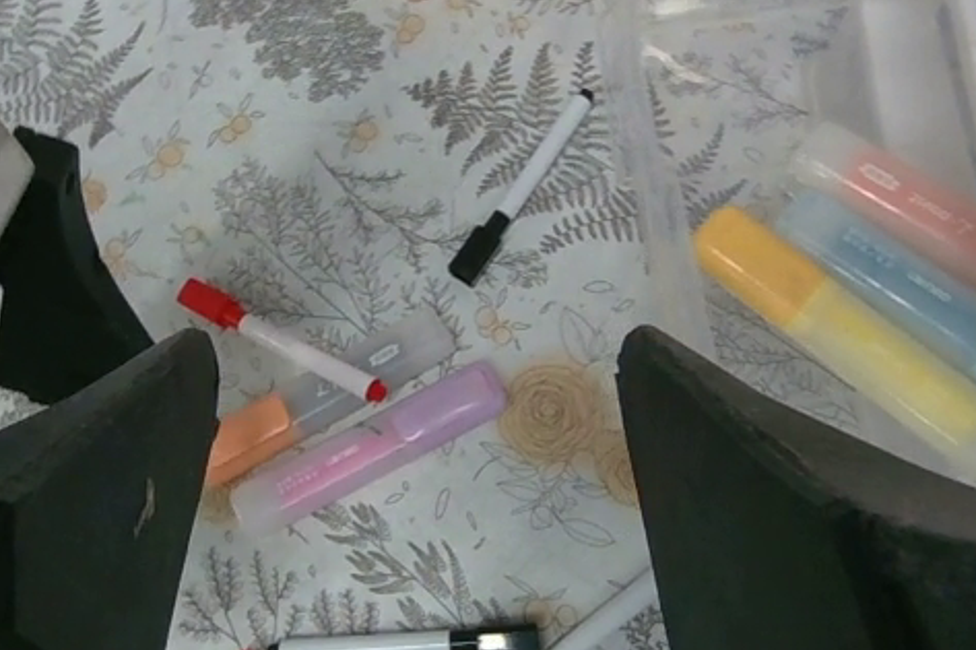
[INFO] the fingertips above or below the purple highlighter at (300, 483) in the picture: above
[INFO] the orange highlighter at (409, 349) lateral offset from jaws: 4 mm left
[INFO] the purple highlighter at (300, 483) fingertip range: 226 mm
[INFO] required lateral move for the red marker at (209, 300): left
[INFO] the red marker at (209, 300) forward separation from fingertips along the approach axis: 144 mm
